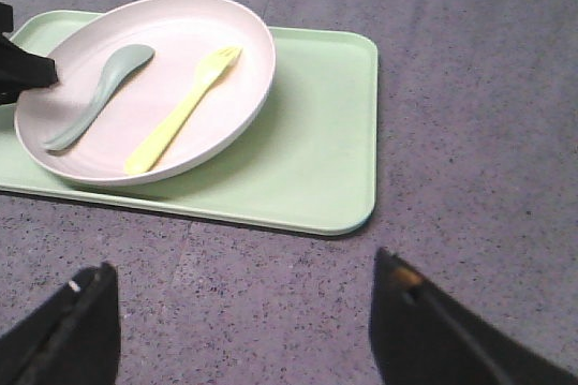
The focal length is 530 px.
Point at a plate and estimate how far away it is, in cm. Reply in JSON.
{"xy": [183, 27], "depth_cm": 53.4}
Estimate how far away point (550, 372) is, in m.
0.071
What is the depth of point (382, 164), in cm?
42.1
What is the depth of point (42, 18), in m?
0.594
